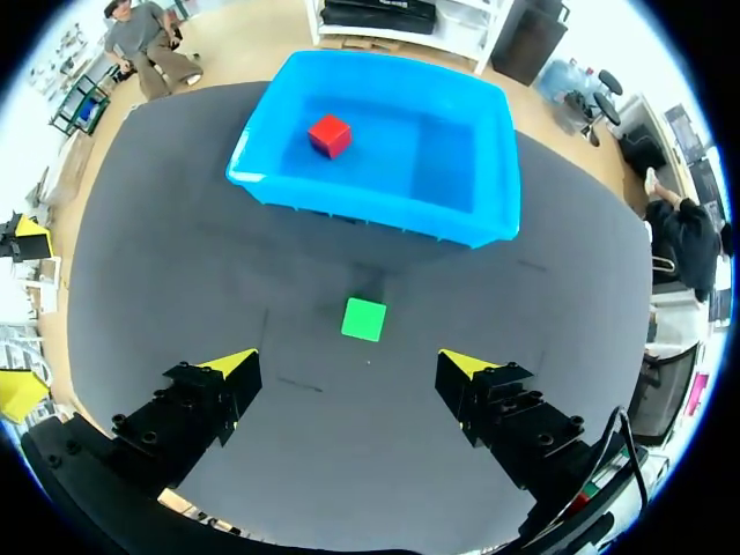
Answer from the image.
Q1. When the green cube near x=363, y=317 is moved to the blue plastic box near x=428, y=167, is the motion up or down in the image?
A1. up

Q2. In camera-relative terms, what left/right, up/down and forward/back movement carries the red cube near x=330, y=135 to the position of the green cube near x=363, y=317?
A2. right 3.0cm, down 16.1cm, back 1.5cm

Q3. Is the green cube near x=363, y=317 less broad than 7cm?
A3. yes

